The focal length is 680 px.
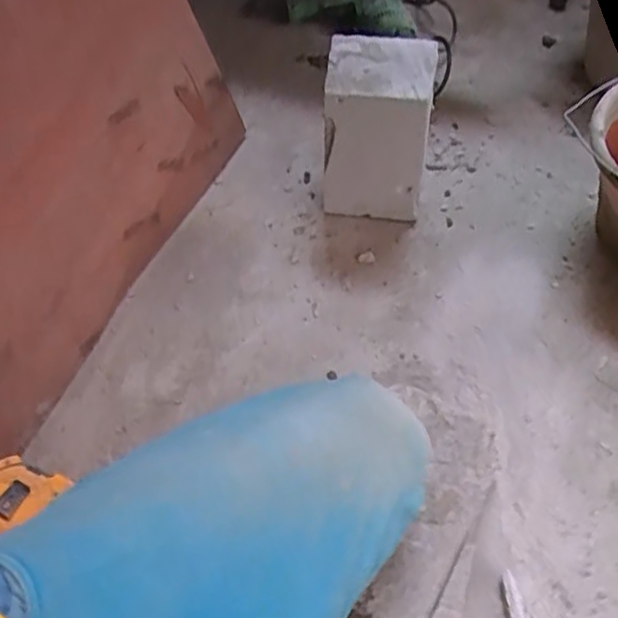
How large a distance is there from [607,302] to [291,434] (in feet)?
1.680

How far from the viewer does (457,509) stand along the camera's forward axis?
0.578 metres

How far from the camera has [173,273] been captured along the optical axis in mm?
831

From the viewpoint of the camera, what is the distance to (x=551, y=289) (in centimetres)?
81.4

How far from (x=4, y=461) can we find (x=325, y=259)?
1.390 feet

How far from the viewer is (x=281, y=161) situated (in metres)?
0.955

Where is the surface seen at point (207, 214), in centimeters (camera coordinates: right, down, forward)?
(-13.5, -12.5, 89.9)

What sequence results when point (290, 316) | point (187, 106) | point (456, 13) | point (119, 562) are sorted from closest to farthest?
point (119, 562) → point (290, 316) → point (187, 106) → point (456, 13)

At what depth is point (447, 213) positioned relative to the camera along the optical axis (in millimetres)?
889

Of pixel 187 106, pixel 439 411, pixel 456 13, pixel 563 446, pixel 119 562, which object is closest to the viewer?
pixel 119 562

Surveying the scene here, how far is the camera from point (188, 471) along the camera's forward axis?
1.405ft

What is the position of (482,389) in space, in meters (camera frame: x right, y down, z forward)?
(0.192, 0.090, 0.749)

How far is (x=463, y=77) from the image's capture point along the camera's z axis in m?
1.092

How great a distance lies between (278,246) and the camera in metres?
0.869

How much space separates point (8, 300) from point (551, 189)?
26.86 inches

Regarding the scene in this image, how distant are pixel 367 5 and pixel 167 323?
65.3 centimetres

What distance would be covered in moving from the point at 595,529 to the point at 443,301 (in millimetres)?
294

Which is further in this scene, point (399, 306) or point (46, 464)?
point (399, 306)

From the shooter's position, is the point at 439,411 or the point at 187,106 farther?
the point at 187,106

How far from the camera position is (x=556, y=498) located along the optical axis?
2.233 feet

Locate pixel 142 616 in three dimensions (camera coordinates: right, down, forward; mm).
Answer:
(-94, 173, 385)

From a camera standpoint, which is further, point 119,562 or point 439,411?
point 439,411

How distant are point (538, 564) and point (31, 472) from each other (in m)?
0.496
